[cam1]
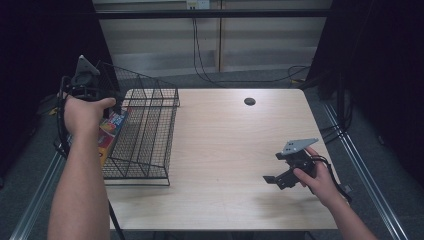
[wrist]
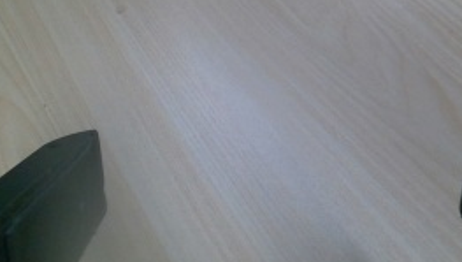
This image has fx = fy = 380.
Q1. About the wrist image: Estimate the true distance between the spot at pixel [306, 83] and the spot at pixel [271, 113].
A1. As the crow flies, the spot at pixel [306, 83] to the spot at pixel [271, 113] is 2.5 centimeters.

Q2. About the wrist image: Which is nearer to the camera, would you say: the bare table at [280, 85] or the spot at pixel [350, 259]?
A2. Of the two, the bare table at [280, 85] and the spot at pixel [350, 259], the one nearest the camera is the spot at pixel [350, 259].

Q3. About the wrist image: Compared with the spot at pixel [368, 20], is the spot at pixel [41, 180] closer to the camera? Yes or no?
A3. yes

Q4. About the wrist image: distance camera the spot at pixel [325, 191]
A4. The photo places the spot at pixel [325, 191] at a depth of 16.7 centimeters.

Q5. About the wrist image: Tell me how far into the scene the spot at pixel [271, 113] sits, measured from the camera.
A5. The depth at the spot at pixel [271, 113] is 18.6 centimeters.

